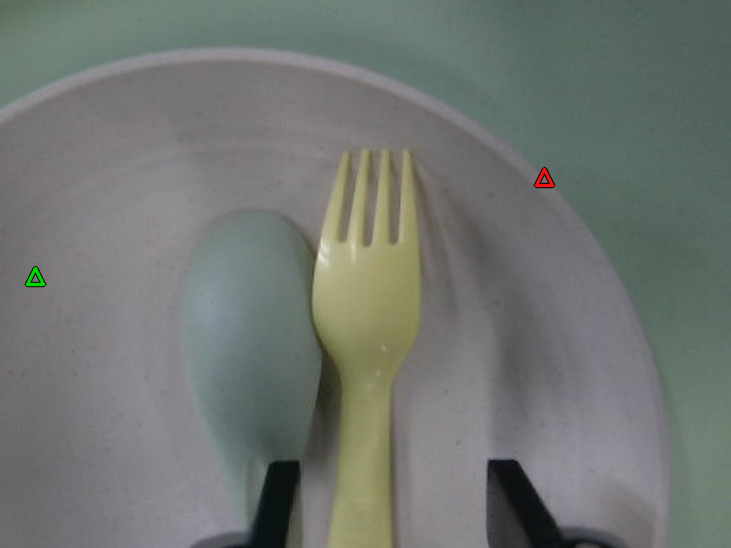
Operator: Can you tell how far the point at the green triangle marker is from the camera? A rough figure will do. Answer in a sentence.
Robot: The depth of the point at the green triangle marker is 16 centimeters.
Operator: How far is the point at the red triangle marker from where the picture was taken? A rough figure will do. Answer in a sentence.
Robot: Measured from the camera, the point at the red triangle marker is 17 centimeters away.
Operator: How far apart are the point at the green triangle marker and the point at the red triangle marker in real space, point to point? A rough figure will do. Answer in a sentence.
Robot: Taking depth into account, the point at the green triangle marker and the point at the red triangle marker are 13 centimeters apart.
